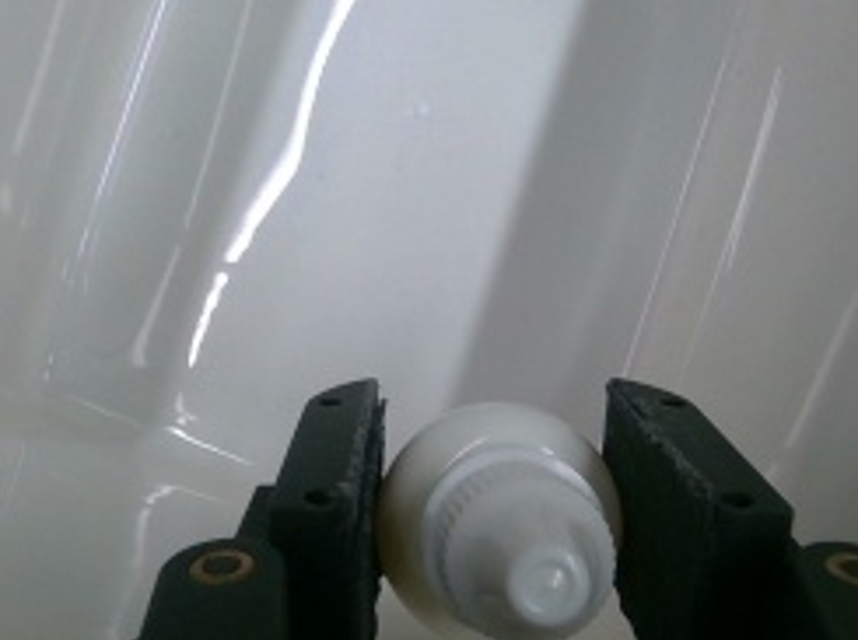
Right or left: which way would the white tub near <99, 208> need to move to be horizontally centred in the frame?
right
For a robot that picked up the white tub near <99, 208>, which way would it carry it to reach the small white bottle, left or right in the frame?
right
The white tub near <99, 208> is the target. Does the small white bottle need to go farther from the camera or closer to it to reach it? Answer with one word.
farther
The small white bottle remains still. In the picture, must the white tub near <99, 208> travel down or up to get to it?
down
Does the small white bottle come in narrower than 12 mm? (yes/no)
no
